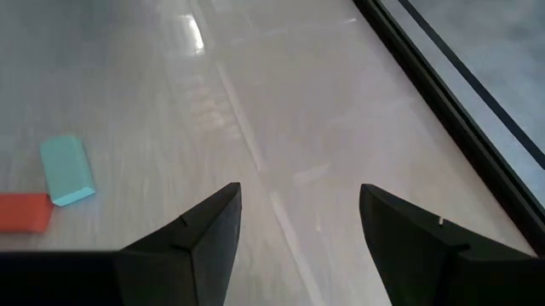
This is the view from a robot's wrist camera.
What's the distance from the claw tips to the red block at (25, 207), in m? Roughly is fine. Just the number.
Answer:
0.24
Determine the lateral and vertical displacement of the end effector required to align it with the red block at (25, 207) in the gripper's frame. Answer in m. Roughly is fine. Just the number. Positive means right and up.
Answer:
-0.21, -0.07
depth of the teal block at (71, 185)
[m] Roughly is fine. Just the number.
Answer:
0.24
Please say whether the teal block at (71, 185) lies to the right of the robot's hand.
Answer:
no
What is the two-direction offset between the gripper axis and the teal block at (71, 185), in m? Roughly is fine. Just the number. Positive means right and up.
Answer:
-0.18, -0.05
